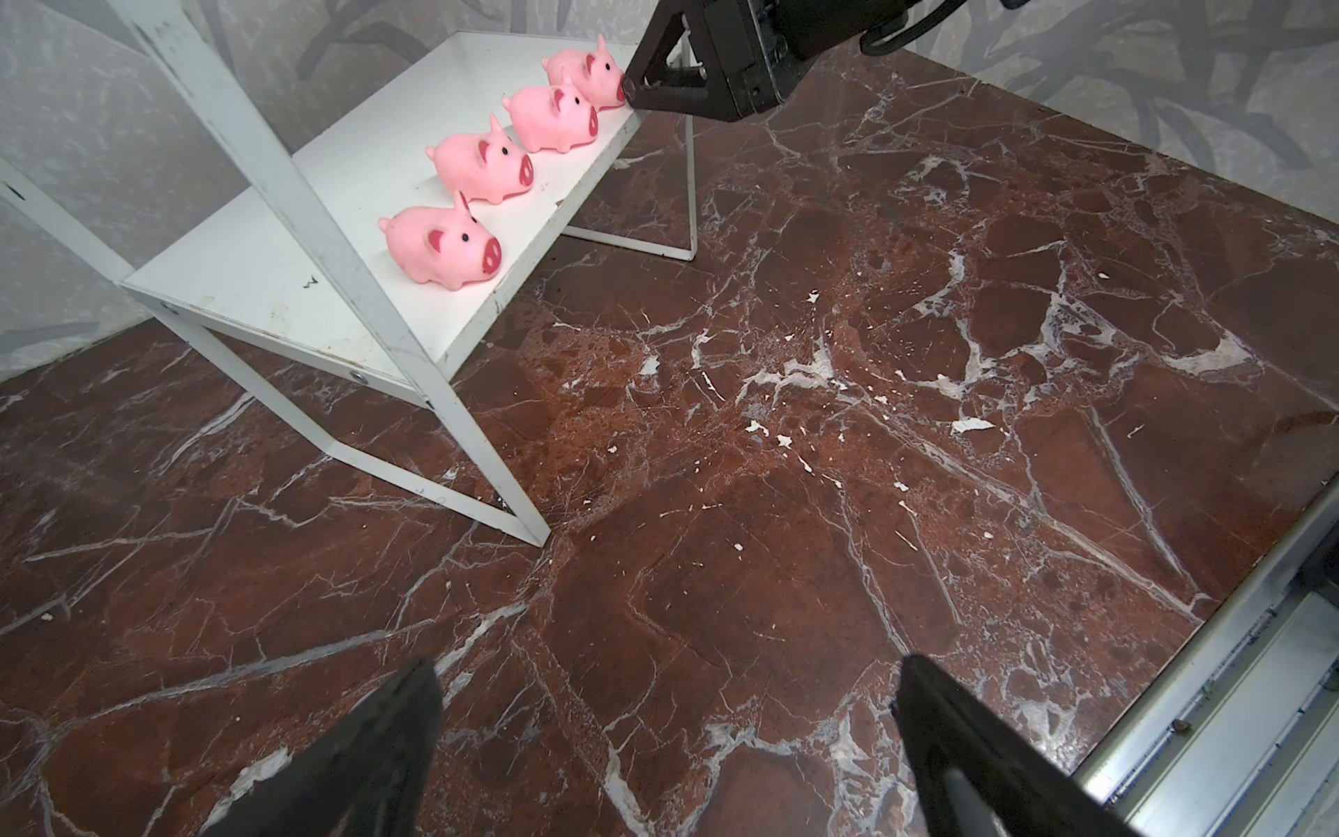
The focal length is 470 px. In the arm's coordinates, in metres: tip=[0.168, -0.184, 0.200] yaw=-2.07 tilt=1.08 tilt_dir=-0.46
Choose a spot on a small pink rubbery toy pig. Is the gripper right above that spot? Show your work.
Small pink rubbery toy pig: pixel (443, 248)
Going straight down, the gripper lands at: (688, 738)
Gap right in the picture ≈ -0.091 m
Gap up in the picture ≈ 0.155 m
Picture right, in the arm's axes = (cos(yaw), sin(yaw)) = (cos(-2.07), sin(-2.07)) = (-0.479, -0.878)
Picture up, in the arm's axes = (-sin(yaw), cos(yaw)) = (0.878, -0.479)
Move = gap right × picture right + gap up × picture up = -0.091 × (-0.479, -0.878) + 0.155 × (0.878, -0.479) = (0.180, 0.006) m
Goal = tip + move = (0.168, -0.184) + (0.180, 0.006) = (0.348, -0.178) m
Length of the move = √(0.180² + 0.006²) = 0.180 m
Lined up (within 0.02 m)? 0.180 ≥ 0.02, so no
